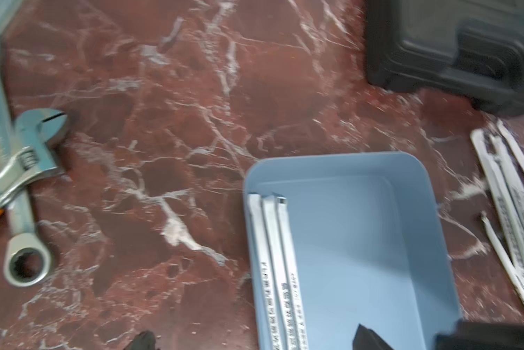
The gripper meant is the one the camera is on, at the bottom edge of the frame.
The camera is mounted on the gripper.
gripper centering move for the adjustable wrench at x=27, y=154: 19 cm left / 3 cm up
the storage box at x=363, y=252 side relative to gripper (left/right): right
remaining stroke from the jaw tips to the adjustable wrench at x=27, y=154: 13 cm
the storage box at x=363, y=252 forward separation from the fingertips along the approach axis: 14 cm
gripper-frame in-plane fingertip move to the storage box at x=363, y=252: 11 cm right / 6 cm down
